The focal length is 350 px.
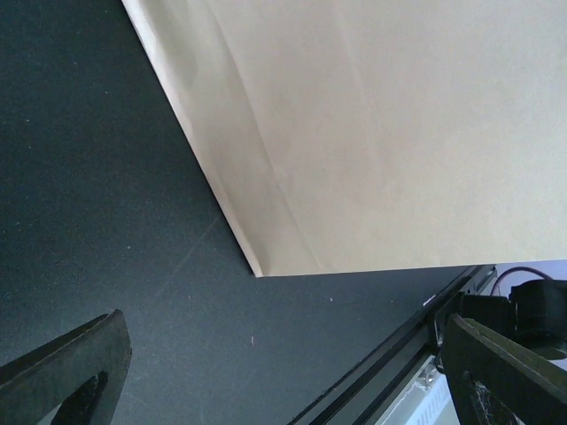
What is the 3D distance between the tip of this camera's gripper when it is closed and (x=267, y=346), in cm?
14.0

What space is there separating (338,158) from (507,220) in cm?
6.9

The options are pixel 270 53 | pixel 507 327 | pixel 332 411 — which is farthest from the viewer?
pixel 507 327

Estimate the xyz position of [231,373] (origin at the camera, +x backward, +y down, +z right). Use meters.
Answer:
(-0.203, 0.093, -0.031)

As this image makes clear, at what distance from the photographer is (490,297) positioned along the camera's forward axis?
45.3cm

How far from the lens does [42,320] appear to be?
5.42 inches

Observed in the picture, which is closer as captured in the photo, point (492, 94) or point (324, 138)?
point (492, 94)

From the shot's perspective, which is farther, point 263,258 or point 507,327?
point 507,327

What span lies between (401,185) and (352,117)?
0.035 metres

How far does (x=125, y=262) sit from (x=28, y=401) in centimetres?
10.9

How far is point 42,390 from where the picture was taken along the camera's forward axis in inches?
2.50

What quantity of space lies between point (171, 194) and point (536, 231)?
164mm

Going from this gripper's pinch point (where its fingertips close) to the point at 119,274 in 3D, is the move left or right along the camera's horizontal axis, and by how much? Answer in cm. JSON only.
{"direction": "left", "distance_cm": 7.8}

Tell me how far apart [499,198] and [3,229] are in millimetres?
186

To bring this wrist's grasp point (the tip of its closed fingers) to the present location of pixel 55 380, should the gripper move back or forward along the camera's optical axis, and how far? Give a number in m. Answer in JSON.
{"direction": "back", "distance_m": 0.029}

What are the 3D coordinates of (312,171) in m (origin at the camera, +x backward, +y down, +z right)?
(-0.162, -0.020, 0.013)

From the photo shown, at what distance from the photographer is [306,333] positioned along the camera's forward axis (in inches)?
10.09

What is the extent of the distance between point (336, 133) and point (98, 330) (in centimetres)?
11.2

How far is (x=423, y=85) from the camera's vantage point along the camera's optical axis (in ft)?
0.403

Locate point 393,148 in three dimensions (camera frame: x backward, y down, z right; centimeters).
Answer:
(-13.8, -2.7, 4.3)

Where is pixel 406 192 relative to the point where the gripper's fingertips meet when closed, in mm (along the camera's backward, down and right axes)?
(-48, -42, 50)

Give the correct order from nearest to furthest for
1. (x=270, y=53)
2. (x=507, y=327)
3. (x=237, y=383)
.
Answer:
(x=270, y=53), (x=237, y=383), (x=507, y=327)

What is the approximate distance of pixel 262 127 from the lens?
0.542 feet

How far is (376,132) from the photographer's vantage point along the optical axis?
138mm

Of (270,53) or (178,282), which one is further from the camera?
(178,282)

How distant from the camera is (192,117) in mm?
189

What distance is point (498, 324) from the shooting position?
16.86 inches
